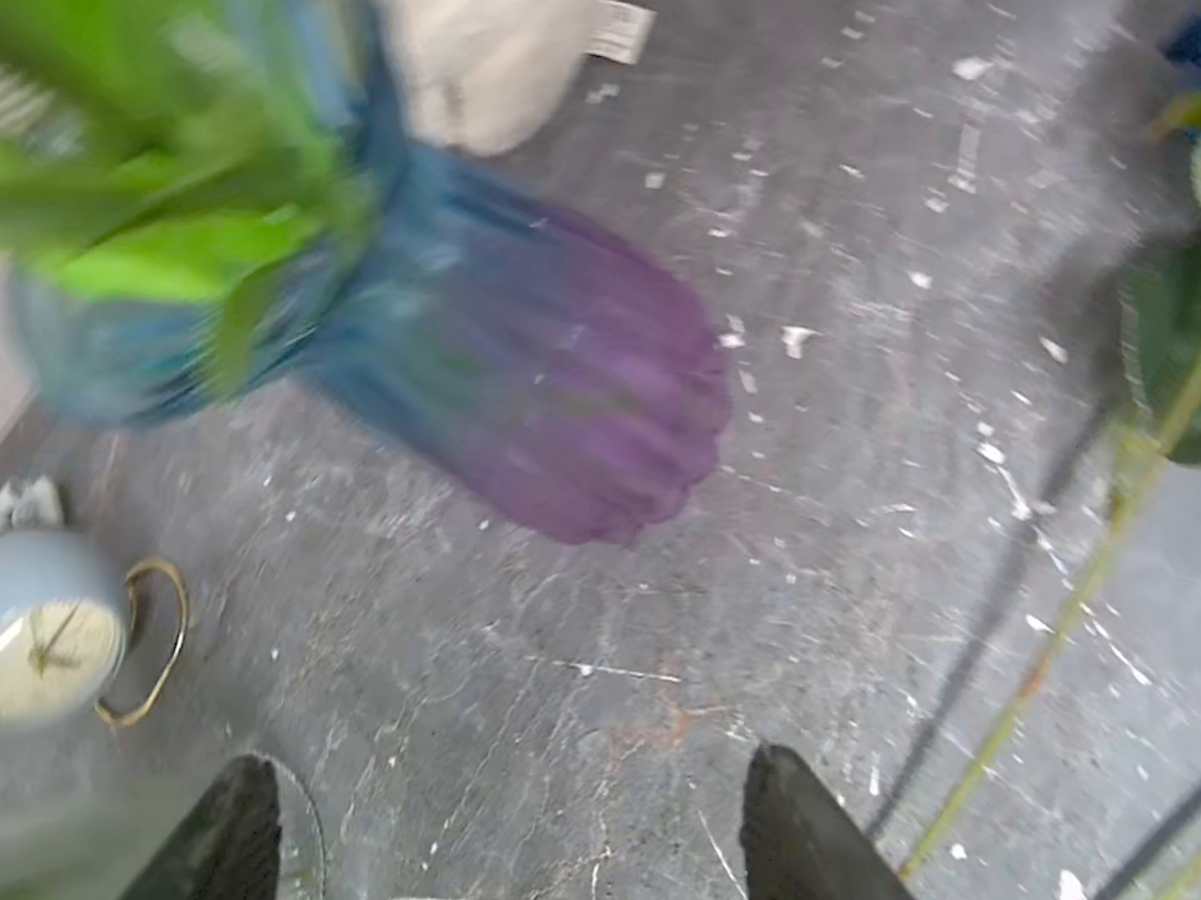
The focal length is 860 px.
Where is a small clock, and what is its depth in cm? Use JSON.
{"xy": [27, 612], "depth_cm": 37.7}
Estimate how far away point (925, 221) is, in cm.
30.5
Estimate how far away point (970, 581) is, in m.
0.27
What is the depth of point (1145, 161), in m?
0.28
